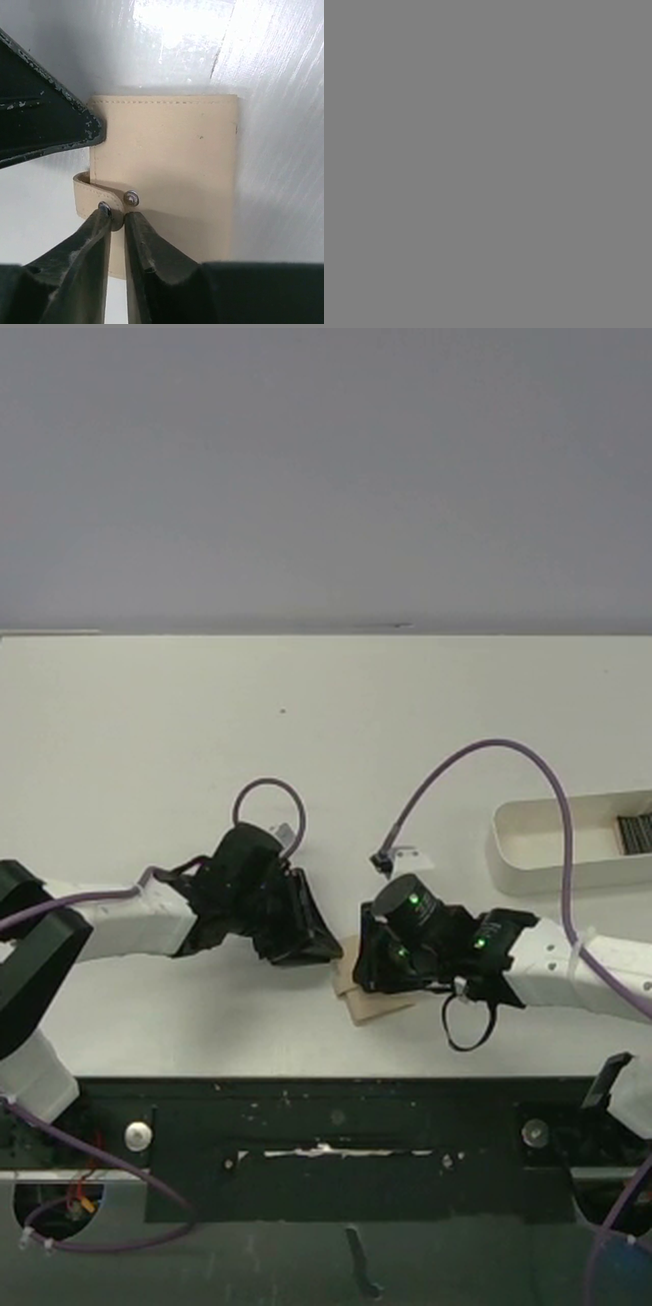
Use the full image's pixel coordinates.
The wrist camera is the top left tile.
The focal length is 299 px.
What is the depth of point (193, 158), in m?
0.145
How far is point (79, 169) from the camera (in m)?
0.188
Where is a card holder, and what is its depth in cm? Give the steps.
Location: (173, 159)
Edges: (90, 168), (234, 179)
Span in the image = √((234 - 90)² + (179 - 168)²) = 144 px
Actual span ≈ 7.6 cm
Distance from the camera = focal length × actual span / span in the image = 299 × 7.6 / 144 = 15.8 cm
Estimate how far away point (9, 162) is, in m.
0.130
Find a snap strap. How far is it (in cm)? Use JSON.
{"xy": [89, 199], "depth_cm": 16.8}
